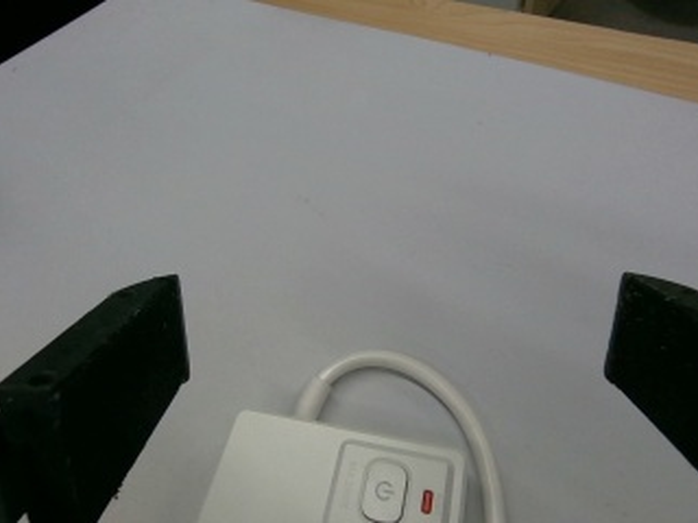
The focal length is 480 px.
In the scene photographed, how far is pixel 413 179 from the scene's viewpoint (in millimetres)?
268

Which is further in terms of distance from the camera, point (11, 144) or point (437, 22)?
point (437, 22)

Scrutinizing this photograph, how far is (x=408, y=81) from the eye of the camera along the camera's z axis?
1.070 ft

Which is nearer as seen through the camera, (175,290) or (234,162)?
(175,290)

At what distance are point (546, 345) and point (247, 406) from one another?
5.08 inches

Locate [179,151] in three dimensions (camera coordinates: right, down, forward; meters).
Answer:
(-0.113, -0.074, 0.319)

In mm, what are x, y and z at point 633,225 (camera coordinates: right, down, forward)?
(138, -17, 227)

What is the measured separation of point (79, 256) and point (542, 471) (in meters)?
0.261

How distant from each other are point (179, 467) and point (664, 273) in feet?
0.734

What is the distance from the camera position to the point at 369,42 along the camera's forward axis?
36.6cm

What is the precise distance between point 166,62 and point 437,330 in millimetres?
333

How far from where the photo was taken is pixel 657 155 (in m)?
0.250

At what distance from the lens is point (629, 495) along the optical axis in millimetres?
161

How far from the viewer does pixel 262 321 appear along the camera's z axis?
227 millimetres

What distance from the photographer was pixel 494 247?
23.2 centimetres

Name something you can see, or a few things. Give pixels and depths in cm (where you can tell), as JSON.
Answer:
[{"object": "white cable", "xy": [415, 369]}, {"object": "power button", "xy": [380, 487], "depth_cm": 15.1}, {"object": "small red light", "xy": [426, 500], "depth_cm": 14.7}]

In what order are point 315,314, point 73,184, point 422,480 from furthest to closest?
1. point 73,184
2. point 315,314
3. point 422,480

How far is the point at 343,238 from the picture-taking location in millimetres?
250
